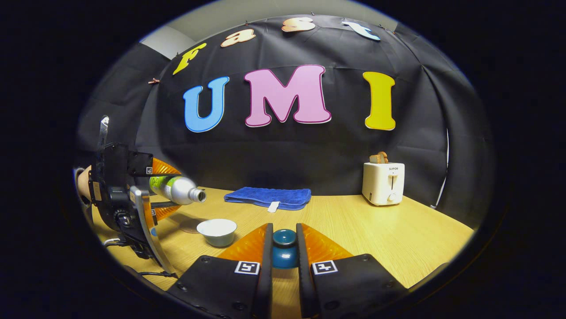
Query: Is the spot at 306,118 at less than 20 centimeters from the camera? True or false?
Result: false
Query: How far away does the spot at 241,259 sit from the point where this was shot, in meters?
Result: The depth is 0.072 meters.
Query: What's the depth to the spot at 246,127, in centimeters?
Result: Its depth is about 61.6 centimeters.
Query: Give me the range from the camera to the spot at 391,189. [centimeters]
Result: Depth: 33.8 centimeters.
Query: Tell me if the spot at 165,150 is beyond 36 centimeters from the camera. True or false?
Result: true
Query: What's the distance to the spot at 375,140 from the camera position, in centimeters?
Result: The depth is 47.8 centimeters.
